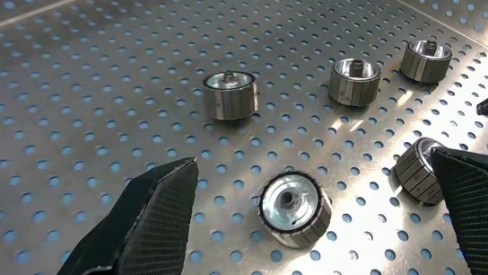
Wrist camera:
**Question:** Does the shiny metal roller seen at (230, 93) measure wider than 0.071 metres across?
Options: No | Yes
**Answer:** No

